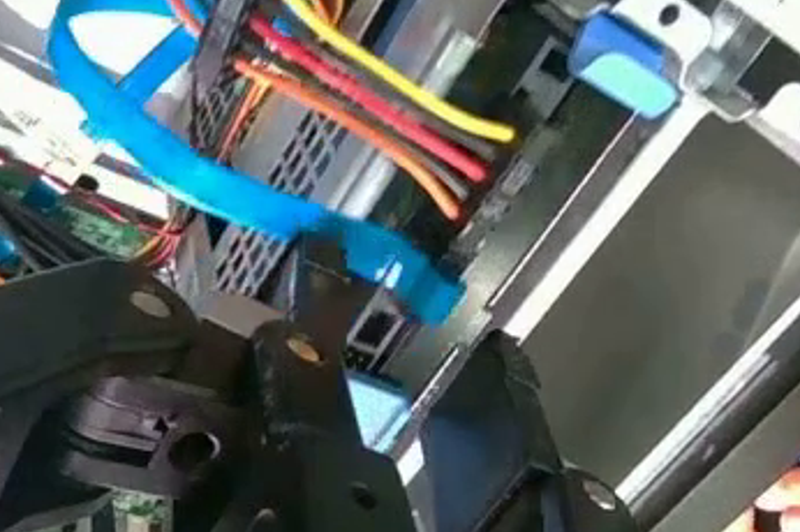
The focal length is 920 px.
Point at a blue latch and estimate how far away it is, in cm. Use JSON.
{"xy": [611, 54], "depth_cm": 13.5}
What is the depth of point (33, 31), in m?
0.272
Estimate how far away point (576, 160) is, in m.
0.158
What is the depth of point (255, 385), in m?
0.113
